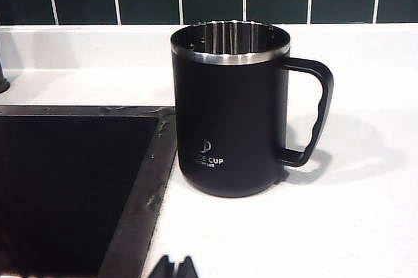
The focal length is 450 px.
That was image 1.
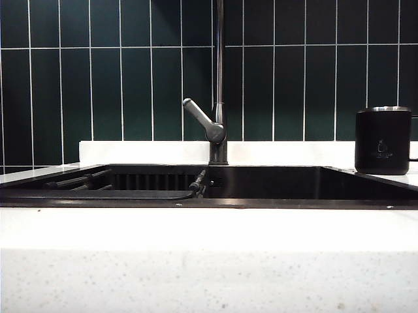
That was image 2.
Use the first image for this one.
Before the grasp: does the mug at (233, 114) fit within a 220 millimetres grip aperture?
yes
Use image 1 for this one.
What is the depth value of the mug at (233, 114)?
297 millimetres
